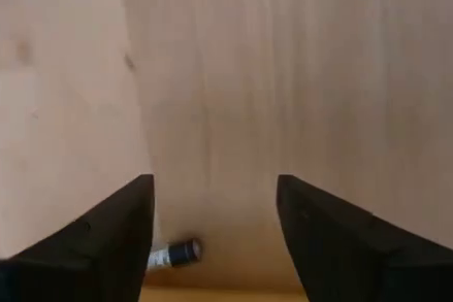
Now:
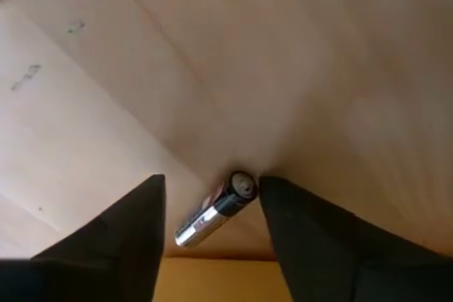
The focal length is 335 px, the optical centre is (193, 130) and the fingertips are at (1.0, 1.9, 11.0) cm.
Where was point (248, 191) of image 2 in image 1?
[198, 252]
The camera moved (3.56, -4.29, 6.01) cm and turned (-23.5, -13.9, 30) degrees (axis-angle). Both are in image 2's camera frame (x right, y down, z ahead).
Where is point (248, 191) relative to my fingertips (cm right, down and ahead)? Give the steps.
Same point in image 1: (198, 252)
Lens distortion: small
Without the rotation = (198, 252) rotated by (23.5, 13.9, -30) degrees = (302, 77)
Disparity in y = 77 - 191 = -114 px
Pixels from centre = 77 - 130 = -53 px
Depth = (focal length × move down - pixels from centre × move ahead) / disparity = (335 × (-4.29) - (-53) × 6.01) / (-114) = (-1437.15 - (-318.53)) / (-114) = -1118.62 / (-114) = 9.8 cm
Right of the camera = (x - centre x) × depth / focal length = (248 - 193) × 9.8 / 335 = 1.6 cm
Down from the camera = (y - centre y) × depth / focal length = (191 - 130) × 9.8 / 335 = 1.8 cm
From the fingertips = (right, down, depth) - fingertips = (1.6, 1.8, 9.8) - (1.0, 1.9, 11.0) = (0.6, -0.1, -1.2) cm
Is that point where the fingertips would close? yes
